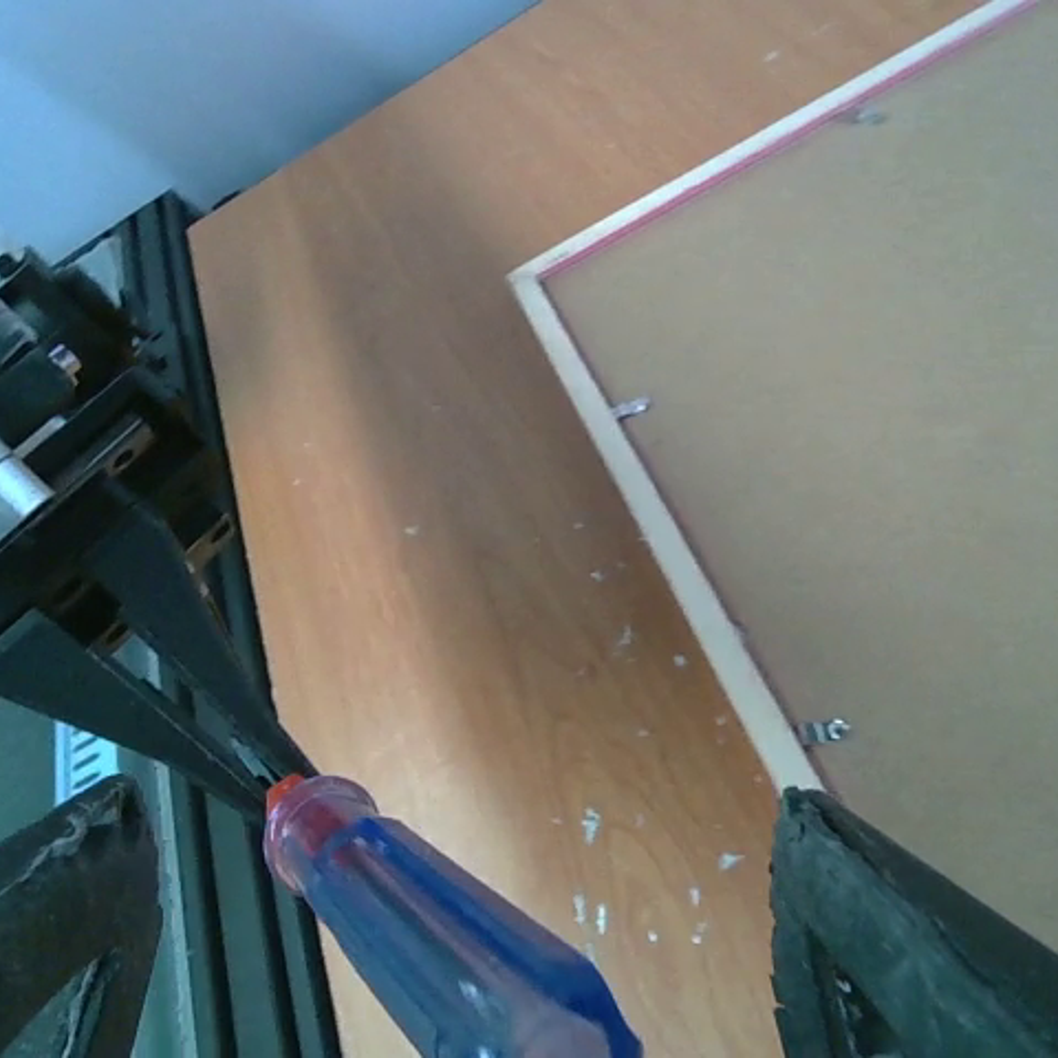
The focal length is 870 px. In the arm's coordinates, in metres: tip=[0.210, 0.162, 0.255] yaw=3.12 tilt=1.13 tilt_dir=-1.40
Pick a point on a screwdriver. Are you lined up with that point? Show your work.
Screwdriver: at (426, 948)
Going straight down, the gripper lands at: (753, 1018)
Offset right in the picture ≈ -0.020 m
Offset up in the picture ≈ -0.007 m, ignoring height (the point only appears above the landing spot because of the viewpoint)
Picture right, in the arm's axes = (cos(yaw), sin(yaw)) = (cos(3.12), sin(3.12)) = (-1.000, 0.022)
Picture up, in the arm's axes = (-sin(yaw), cos(yaw)) = (-0.022, -1.000)
Move = offset right * picture right + offset up * picture up = -0.020 * (-1.000, 0.022) + (-0.007) * (-0.022, -1.000) = (0.020, 0.007) m
Target = tip + move = (0.210, 0.162) + (0.020, 0.007) = (0.230, 0.169) m
Length of the move = sqrt(0.020^2 + 0.007^2) = 0.021 m
Lined up (within 0.02 m)? 0.021 >= 0.02, so no
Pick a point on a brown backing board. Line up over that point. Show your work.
Brown backing board: at (887, 336)
Going straight down, the gripper lands at: (753, 1018)
Offset right in the picture ≈ 0.108 m
Offset up in the picture ≈ 0.260 m
Picture right, in the arm's axes = (cos(yaw), sin(yaw)) = (cos(3.12), sin(3.12)) = (-1.000, 0.022)
Picture up, in the arm's axes = (-sin(yaw), cos(yaw)) = (-0.022, -1.000)
Move = offset right * picture right + offset up * picture up = 0.108 * (-1.000, 0.022) + 0.260 * (-0.022, -1.000) = (-0.114, -0.258) m
Target = tip + move = (0.210, 0.162) + (-0.114, -0.258) = (0.096, -0.096) m
Length of the move = sqrt((-0.114)^2 + (-0.258)^2) = 0.282 m
Lined up before the move (within 0.02 m)? 0.282 >= 0.02, so no
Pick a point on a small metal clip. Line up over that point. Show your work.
Small metal clip: at (814, 732)
Going straight down, the gripper lands at: (753, 1018)
Offset right in the picture ≈ 0.038 m
Offset up in the picture ≈ 0.090 m
Picture right, in the arm's axes = (cos(yaw), sin(yaw)) = (cos(3.12), sin(3.12)) = (-1.000, 0.022)
Picture up, in the arm's axes = (-sin(yaw), cos(yaw)) = (-0.022, -1.000)
Move = offset right * picture right + offset up * picture up = 0.038 * (-1.000, 0.022) + 0.090 * (-0.022, -1.000) = (-0.040, -0.089) m
Target = tip + move = (0.210, 0.162) + (-0.040, -0.089) = (0.170, 0.073) m
Length of the move = sqrt((-0.040)^2 + (-0.089)^2) = 0.098 m
Lined up before the move (within 0.02 m)? 0.098 >= 0.02, so no
